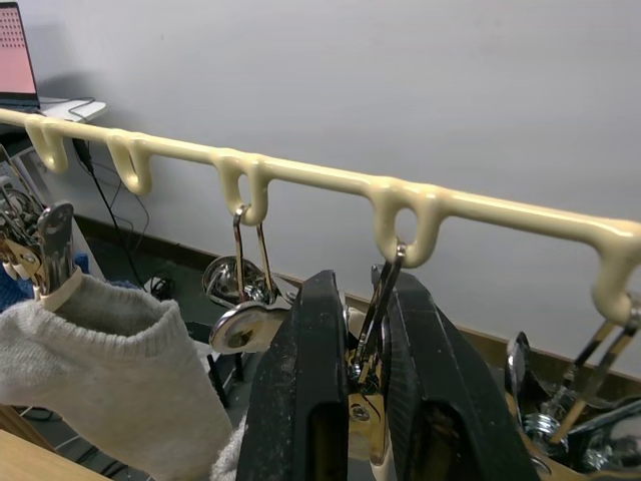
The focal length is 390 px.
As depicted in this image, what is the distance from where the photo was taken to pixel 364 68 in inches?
29.11

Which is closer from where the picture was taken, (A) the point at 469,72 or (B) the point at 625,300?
(B) the point at 625,300

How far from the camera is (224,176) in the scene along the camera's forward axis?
9.4 cm

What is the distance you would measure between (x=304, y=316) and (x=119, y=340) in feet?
0.427

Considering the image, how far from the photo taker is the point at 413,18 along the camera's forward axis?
2.172ft

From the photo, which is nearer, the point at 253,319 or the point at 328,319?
the point at 328,319

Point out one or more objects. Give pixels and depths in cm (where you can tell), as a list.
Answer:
- metal clip (373, 332): 8.0 cm
- empty clip (240, 301)

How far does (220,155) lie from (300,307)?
0.043 metres

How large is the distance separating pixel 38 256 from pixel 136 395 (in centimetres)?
7.9

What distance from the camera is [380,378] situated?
79mm

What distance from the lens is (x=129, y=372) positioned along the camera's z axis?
17.8cm

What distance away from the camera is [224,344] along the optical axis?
126mm

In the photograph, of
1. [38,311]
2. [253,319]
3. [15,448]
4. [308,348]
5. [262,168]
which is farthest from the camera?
[15,448]

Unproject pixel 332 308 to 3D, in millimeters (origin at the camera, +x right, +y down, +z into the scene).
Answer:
(2, 14, 76)

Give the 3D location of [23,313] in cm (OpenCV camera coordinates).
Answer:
(-12.9, 3.4, 16.7)

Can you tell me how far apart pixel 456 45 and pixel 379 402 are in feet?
2.339

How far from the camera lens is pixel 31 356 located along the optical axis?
0.161 metres

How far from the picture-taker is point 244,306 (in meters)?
0.121
